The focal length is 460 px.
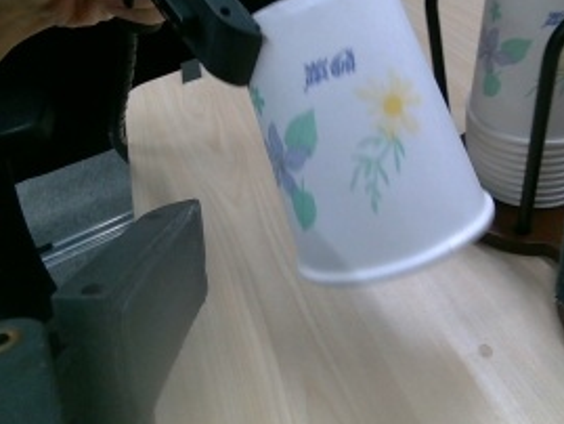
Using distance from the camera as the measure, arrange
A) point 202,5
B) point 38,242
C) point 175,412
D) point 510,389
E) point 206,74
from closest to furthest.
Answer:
point 202,5
point 510,389
point 175,412
point 206,74
point 38,242

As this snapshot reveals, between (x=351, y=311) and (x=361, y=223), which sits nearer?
(x=361, y=223)

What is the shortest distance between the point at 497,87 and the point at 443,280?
0.327 feet

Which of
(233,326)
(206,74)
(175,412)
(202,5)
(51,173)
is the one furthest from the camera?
(51,173)

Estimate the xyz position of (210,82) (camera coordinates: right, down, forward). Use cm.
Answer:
(-6.8, -12.7, 45.5)

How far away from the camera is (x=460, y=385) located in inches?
7.55

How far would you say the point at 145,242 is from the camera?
0.079 m

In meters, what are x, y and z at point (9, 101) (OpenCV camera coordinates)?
(-0.214, -0.088, 0.386)

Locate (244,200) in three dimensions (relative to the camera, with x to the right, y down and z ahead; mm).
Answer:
(-24, -8, 317)

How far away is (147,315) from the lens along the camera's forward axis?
0.073 m

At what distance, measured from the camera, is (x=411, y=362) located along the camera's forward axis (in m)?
0.205

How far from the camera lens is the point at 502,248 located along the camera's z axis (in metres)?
0.229

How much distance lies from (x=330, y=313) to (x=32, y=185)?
169.4cm

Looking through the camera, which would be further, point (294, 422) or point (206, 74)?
point (206, 74)

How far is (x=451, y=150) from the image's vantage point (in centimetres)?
13.4

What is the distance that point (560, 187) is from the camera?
21.7 centimetres

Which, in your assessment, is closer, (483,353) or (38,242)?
(483,353)

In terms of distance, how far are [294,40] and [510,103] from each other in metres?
0.126

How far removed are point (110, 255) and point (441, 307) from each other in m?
0.183

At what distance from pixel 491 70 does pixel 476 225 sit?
0.102 meters

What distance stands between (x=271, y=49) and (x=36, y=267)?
1.406ft

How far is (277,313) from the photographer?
0.804 ft

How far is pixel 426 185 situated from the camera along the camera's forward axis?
0.424 feet
